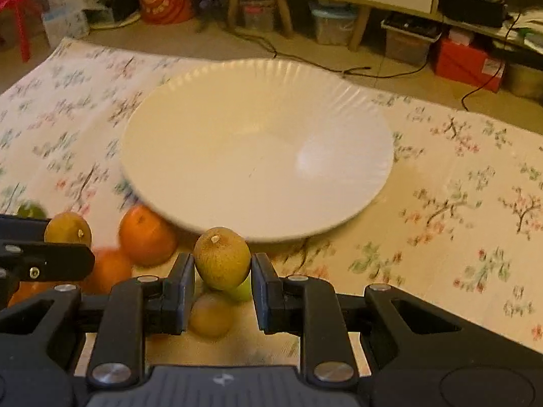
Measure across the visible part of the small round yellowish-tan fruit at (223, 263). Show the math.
Physical size ≈ 2.4 cm
Endpoints: (212, 228), (232, 288)
Size in the image = √((232 − 212)² + (288 − 228)²) = 63 px
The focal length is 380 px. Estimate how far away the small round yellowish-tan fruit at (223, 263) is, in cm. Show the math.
Distance from the camera = focal length × physical size ÷ size in the image = 380 × 2.4 ÷ 63 = 14.5 cm
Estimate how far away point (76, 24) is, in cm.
139.7
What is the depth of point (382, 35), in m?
1.10
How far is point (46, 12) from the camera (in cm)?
148.0
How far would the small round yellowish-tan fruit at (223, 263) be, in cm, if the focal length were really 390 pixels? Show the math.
Distance from the camera = focal length × physical size ÷ size in the image = 390 × 2.4 ÷ 63 = 14.9 cm
